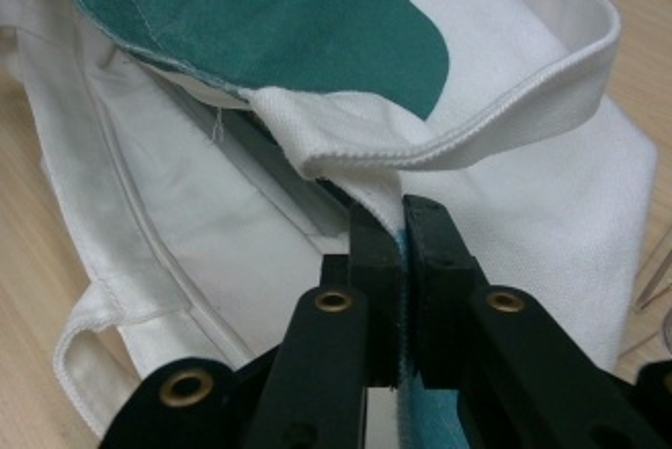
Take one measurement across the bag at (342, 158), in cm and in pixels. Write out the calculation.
Physical span ~ 23.4 cm
Edges: (59, 195), (630, 122)
Span in the image = sqrt((630 - 59)**2 + (195 - 122)**2) = 576 px
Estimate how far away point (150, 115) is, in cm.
22.4
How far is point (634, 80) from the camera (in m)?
0.300
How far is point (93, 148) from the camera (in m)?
0.204
